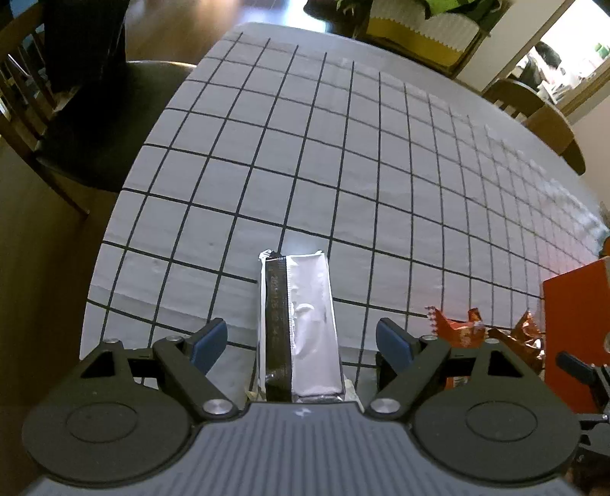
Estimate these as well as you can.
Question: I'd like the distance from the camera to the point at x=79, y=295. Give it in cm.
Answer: ~80.6 cm

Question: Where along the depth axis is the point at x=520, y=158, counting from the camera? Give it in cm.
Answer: ~35.9 cm

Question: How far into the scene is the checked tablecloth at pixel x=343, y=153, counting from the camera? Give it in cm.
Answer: ~25.9 cm

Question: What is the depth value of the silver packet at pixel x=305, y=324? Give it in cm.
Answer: ~16.3 cm

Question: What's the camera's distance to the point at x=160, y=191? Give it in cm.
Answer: ~20.7 cm

